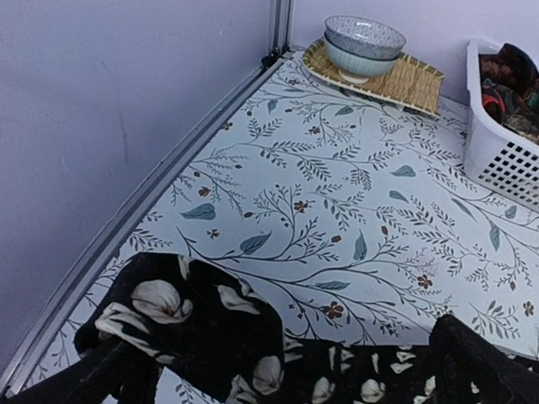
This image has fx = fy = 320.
The picture puts the basket at (504, 162) at a depth of 289 mm.
The sideways correction needed to align the end effector with the basket at (504, 162) is 222 mm to the right.
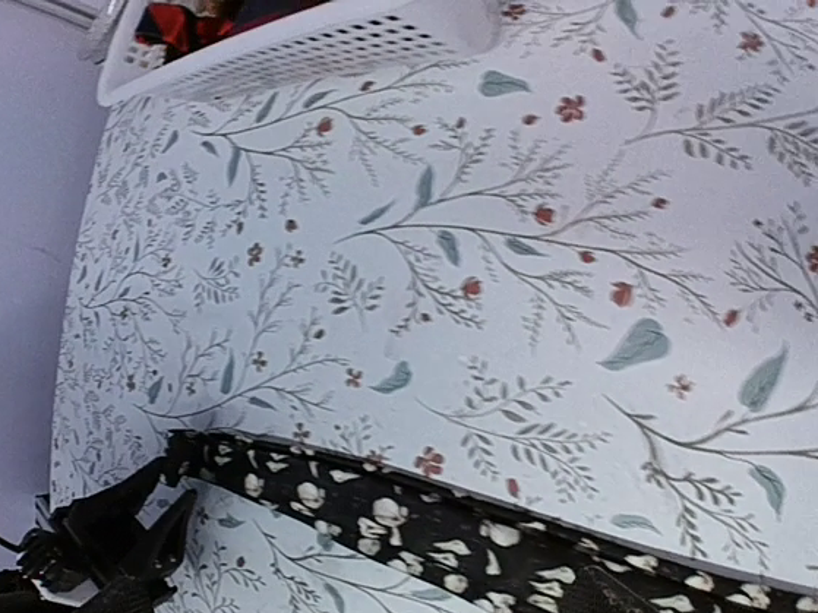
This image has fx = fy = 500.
The picture puts the basket at (341, 37) at a depth of 227 mm.
The sideways correction needed to align the end effector with the basket at (341, 37) is 6 mm to the left.
